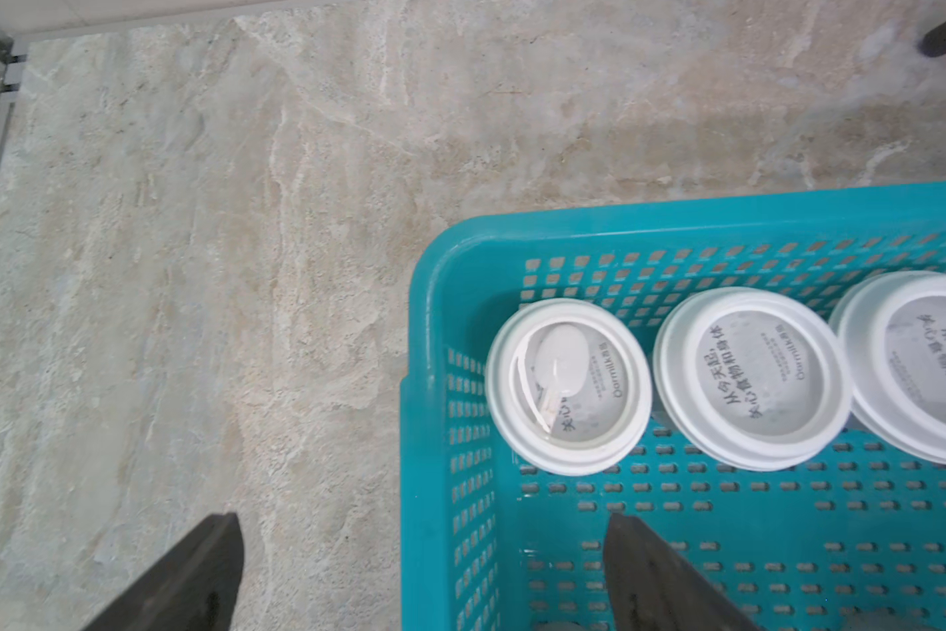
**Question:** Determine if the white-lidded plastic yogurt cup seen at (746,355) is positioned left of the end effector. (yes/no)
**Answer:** no

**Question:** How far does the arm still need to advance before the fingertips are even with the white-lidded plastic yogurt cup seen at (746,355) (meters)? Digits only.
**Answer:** 0.096

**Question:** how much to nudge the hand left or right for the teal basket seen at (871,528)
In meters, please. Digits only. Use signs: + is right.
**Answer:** 0.225

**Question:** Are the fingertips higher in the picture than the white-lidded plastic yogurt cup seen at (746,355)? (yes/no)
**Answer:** no

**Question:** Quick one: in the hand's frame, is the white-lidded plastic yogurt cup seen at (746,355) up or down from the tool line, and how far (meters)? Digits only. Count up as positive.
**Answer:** -0.029

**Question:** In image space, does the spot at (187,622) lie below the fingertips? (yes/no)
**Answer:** yes

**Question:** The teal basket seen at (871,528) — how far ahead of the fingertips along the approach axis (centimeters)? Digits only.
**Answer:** 8.4

